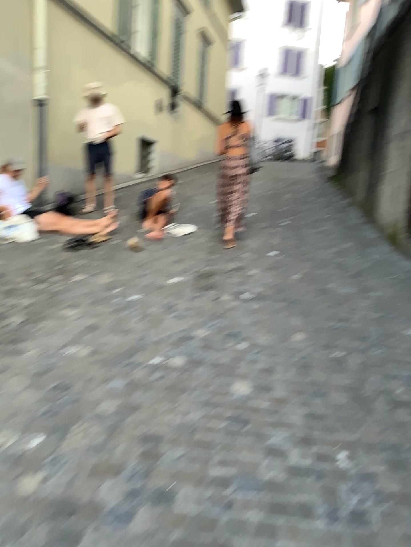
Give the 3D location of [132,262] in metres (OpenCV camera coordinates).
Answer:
(-0.68, -0.04, 4.28)

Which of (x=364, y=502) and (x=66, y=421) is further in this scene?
(x=66, y=421)

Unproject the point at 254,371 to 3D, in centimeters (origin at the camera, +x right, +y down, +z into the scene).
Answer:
(28, 59, 258)

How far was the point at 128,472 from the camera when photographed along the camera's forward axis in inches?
68.4

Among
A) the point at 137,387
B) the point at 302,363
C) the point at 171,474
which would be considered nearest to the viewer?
the point at 171,474

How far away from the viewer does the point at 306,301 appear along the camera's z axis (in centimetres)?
384

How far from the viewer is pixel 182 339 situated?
2893 millimetres

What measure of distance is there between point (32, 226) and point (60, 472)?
3.68 metres

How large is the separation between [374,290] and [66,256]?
2.82 meters

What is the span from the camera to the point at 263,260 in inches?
195

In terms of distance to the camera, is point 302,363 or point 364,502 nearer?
point 364,502

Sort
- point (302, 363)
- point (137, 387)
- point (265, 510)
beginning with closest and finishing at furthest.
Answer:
1. point (265, 510)
2. point (137, 387)
3. point (302, 363)

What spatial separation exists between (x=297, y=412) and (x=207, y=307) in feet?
4.43

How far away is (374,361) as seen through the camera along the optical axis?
2787mm

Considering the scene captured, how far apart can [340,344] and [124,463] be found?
1775mm

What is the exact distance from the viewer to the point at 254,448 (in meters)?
1.95

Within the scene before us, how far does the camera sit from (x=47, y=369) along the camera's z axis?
239 cm

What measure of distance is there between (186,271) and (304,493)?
272cm

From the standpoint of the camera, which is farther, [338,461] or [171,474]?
[338,461]

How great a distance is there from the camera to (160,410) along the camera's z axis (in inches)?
84.1

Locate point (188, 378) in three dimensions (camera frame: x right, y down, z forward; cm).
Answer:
(-9, 59, 242)

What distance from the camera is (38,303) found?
10.5ft

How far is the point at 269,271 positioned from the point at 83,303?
6.66 ft
